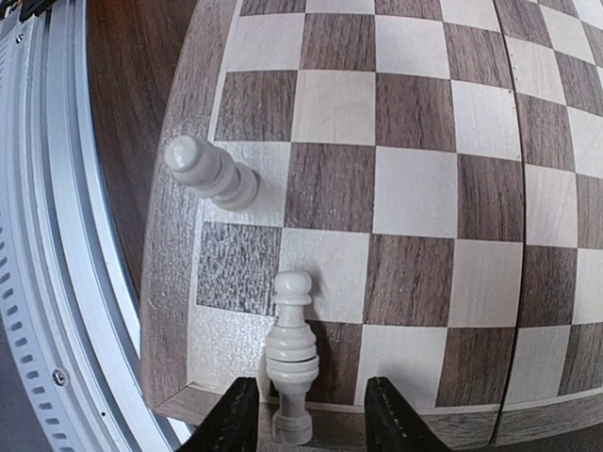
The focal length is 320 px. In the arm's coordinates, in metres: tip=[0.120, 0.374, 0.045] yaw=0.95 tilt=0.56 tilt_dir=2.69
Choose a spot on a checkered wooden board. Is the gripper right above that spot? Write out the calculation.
Checkered wooden board: at (371, 110)
Going straight down, the gripper lands at: (311, 394)
Offset right in the picture ≈ 0.023 m
Offset up in the picture ≈ 0.096 m
Picture right, in the arm's axes = (cos(yaw), sin(yaw)) = (cos(0.95), sin(0.95)) = (0.582, 0.813)
Picture up, in the arm's axes = (-sin(yaw), cos(yaw)) = (-0.813, 0.582)
Move = offset right · picture right + offset up · picture up = 0.023 · (0.582, 0.813) + 0.096 · (-0.813, 0.582) = (-0.065, 0.075) m
Goal = tip + move = (0.120, 0.374) + (-0.065, 0.075) = (0.055, 0.449) m
Distance to move = √((-0.065)² + 0.075²) = 0.099 m
Lined up (within 0.02 m)? 0.099 ≥ 0.02, so no
